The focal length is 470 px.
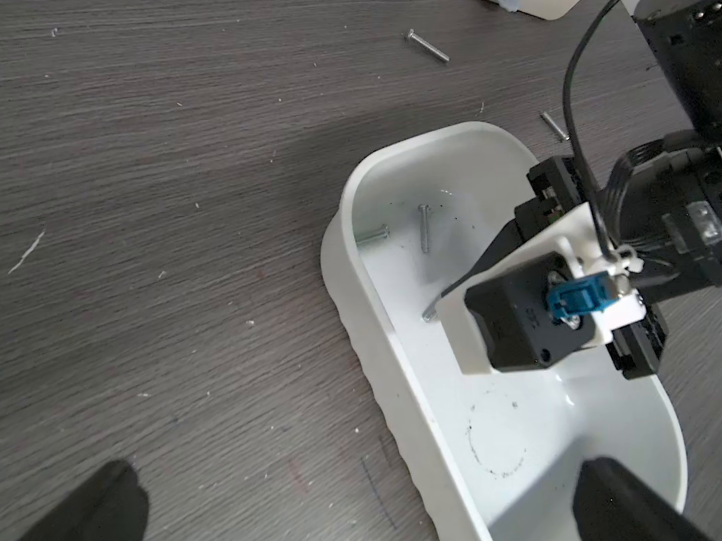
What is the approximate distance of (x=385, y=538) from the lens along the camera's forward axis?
268 mm

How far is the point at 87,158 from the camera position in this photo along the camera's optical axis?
246 millimetres

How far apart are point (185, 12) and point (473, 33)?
0.857ft

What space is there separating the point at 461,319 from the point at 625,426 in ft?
0.689

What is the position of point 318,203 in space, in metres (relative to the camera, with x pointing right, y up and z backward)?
(-0.028, 0.043, -0.304)

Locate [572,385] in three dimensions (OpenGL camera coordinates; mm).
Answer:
(149, -74, -343)

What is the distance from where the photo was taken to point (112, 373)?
22.8cm

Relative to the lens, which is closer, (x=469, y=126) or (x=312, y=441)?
(x=312, y=441)

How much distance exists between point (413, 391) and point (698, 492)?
0.990 ft

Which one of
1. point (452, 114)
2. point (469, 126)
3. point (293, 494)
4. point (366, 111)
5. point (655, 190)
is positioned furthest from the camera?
point (452, 114)

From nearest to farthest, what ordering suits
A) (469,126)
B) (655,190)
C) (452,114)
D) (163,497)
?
(655,190), (163,497), (469,126), (452,114)

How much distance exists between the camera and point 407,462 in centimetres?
27.4

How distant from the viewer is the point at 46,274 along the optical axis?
0.225m

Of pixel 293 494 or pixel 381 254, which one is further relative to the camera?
pixel 381 254

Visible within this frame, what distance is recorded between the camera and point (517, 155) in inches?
12.19

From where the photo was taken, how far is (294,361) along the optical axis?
27.0cm

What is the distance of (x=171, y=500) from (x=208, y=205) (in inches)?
5.60

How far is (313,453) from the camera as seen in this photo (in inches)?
10.30

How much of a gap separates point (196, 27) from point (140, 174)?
0.109 meters

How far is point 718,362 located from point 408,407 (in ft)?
1.185

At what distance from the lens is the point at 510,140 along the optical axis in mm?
304

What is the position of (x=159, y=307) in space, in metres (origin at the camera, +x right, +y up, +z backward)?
(-0.105, -0.017, -0.245)

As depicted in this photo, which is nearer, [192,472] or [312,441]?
[192,472]
